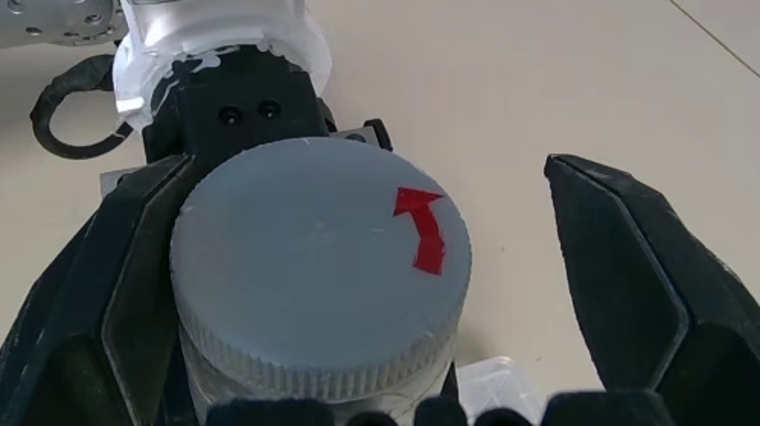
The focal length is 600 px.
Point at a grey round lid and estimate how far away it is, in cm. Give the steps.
Pixel: (320, 256)
Edges: (171, 269), (469, 269)
Apparent size = 469 - 171 = 298 px
Real size ≈ 4.8 cm
Depth = focal length · real size / apparent size = 600 · 4.8 / 298 = 9.7 cm
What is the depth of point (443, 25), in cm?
50.0
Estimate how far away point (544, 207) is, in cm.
36.3
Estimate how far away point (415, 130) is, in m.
0.405
